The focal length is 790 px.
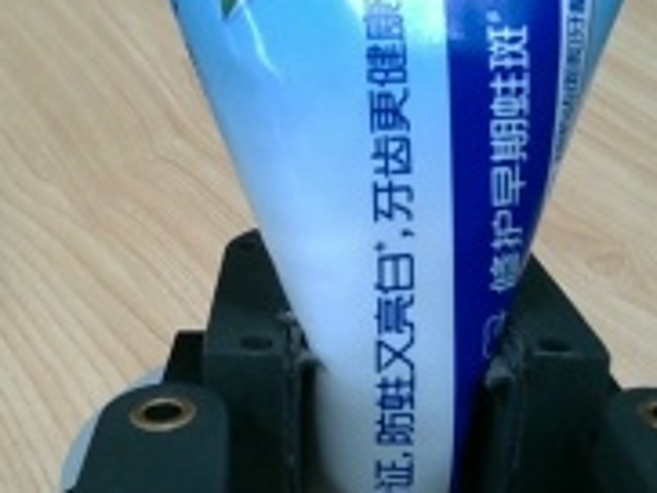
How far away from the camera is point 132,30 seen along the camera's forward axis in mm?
428

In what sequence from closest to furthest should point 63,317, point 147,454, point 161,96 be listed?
point 147,454 < point 63,317 < point 161,96

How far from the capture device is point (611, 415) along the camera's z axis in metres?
0.073

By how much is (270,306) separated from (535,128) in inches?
1.28

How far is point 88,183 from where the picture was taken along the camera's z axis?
36.0 cm

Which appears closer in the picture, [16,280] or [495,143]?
[495,143]

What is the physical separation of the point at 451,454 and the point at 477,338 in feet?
0.043

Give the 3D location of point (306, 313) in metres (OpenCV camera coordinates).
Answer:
(-0.002, 0.007, 0.079)

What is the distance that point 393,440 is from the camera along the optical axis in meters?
0.079

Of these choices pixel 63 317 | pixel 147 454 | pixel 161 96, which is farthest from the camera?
pixel 161 96

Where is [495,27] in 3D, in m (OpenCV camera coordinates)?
(0.014, -0.018, 0.066)

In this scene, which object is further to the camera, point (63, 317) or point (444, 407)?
point (63, 317)

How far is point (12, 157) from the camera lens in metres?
0.374

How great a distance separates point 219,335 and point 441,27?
0.118 ft

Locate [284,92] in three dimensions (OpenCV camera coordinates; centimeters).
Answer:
(-0.4, -1.3, 6.9)

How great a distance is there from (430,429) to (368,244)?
21 mm

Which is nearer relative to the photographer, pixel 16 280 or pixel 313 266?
pixel 313 266

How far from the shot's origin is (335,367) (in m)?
0.079

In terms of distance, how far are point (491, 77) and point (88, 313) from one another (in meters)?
0.277

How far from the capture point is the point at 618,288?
1.019ft

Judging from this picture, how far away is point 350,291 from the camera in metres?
0.075

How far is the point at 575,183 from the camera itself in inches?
13.59
